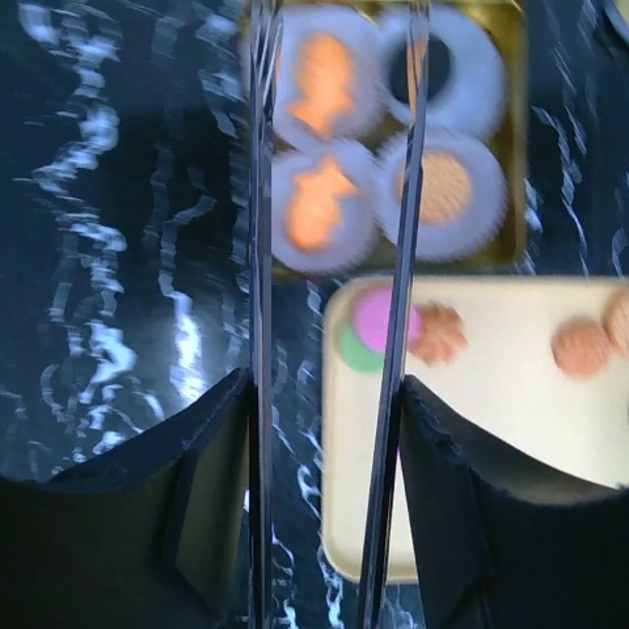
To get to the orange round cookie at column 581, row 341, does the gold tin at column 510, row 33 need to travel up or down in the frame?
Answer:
down
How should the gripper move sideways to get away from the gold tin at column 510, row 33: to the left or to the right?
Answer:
left
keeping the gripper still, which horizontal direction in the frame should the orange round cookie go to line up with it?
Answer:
left
